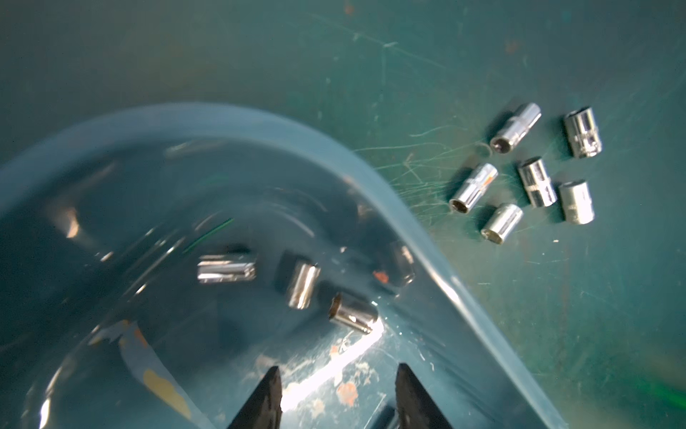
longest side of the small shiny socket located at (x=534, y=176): 2.7 cm.
